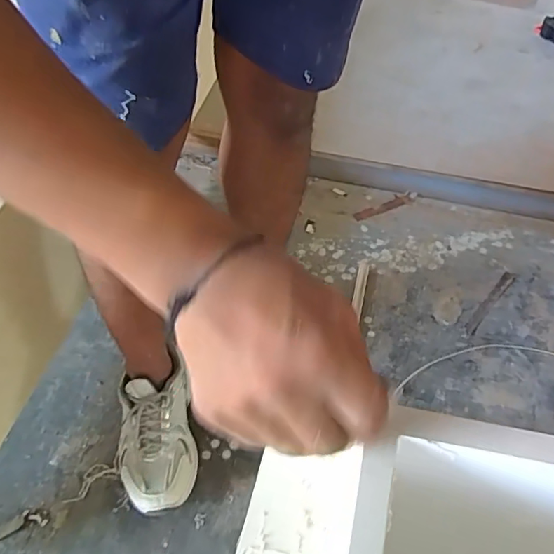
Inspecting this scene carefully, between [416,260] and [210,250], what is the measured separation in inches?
32.67

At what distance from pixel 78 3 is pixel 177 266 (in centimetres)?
27.9

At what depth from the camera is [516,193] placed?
1.108m

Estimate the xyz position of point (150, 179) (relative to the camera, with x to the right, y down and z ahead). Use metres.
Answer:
(-0.055, -0.042, 0.234)

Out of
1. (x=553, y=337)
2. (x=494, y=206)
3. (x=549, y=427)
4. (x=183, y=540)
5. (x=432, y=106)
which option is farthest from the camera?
(x=432, y=106)

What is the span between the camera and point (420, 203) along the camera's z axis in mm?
1120

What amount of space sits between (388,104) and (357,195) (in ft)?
1.086

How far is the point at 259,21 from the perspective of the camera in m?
0.516

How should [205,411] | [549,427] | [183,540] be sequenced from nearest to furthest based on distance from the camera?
[205,411], [183,540], [549,427]

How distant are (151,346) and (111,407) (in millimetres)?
195

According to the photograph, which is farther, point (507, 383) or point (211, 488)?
point (507, 383)

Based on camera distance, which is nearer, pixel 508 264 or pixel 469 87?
pixel 508 264

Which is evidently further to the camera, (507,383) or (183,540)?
(507,383)

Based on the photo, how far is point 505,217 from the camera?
1.087m

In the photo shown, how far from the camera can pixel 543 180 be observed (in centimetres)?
110.1

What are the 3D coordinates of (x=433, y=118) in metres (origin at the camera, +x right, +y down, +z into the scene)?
(0.385, -0.388, 1.276)

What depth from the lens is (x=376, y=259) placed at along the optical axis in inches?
40.10

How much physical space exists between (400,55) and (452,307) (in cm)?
83.1

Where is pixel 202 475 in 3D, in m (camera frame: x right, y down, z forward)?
(-0.111, 0.297, 0.755)

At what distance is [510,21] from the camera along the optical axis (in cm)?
144.4

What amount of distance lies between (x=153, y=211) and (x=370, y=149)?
3.399 feet

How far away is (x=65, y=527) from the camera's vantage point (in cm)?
71.8

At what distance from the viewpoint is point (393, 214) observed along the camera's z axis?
3.581ft
